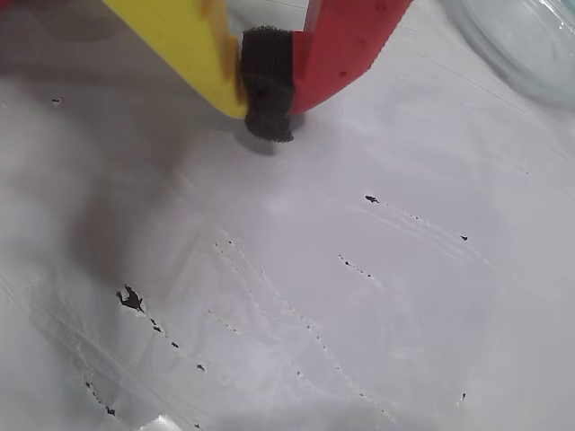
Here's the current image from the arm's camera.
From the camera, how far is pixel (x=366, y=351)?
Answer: about 3.3 in
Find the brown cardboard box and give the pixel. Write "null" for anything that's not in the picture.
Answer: null
